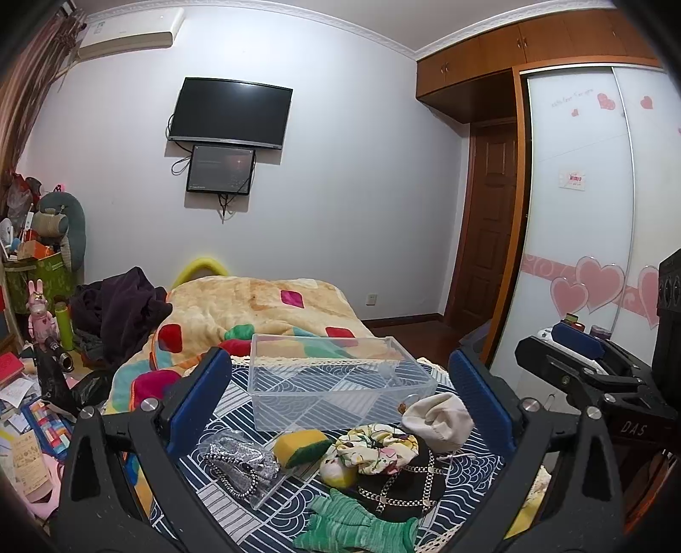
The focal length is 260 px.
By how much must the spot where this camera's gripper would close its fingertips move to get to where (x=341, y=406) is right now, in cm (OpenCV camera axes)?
(0.1, 12.9, 16.8)

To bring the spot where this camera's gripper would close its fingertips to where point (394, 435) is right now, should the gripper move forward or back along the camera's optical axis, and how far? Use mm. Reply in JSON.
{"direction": "forward", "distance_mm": 100}

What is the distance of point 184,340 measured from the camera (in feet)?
2.05

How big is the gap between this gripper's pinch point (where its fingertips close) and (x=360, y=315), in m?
2.00

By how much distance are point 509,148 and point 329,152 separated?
60.37 inches

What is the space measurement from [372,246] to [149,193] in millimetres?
1612

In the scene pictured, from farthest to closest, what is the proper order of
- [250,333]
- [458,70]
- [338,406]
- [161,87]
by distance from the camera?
[458,70]
[161,87]
[250,333]
[338,406]

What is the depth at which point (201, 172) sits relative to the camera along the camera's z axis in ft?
4.16

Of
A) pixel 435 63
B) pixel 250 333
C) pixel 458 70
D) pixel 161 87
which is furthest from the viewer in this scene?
pixel 435 63

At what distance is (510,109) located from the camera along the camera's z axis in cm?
146.5

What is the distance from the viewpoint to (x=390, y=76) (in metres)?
1.66

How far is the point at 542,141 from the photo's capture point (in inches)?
38.41

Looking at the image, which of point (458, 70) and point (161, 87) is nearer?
point (161, 87)

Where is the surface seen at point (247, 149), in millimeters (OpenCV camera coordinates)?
(-552, -745, 1353)

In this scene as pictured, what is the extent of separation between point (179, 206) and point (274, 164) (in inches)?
25.47

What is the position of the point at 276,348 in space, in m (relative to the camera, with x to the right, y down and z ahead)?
(-0.115, 0.129, 0.442)

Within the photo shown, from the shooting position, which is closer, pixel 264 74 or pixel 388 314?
pixel 264 74

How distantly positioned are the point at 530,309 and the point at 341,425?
1.28m

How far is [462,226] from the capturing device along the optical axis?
7.342 ft

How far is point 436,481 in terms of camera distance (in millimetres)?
203

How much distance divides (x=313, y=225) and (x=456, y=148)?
5.312 ft

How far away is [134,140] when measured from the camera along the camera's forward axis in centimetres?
105.7

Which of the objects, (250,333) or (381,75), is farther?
(381,75)

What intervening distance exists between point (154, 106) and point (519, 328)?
8.235 ft

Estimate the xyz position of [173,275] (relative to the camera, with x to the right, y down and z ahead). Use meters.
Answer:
(-1.051, -0.003, 1.394)

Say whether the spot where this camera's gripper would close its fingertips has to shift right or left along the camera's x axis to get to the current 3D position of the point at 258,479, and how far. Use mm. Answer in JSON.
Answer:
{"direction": "left", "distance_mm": 82}

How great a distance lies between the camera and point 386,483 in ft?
0.65
